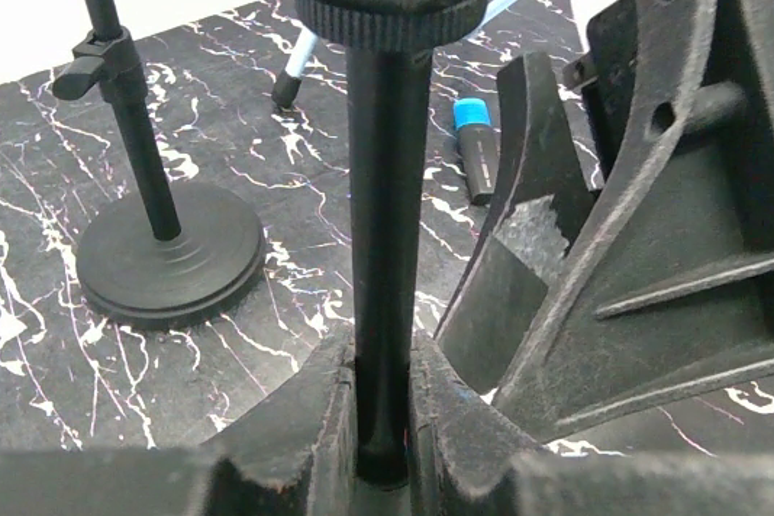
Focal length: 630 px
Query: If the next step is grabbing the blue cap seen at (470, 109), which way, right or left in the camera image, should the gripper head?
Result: right
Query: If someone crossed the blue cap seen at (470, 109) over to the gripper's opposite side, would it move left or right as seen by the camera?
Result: left
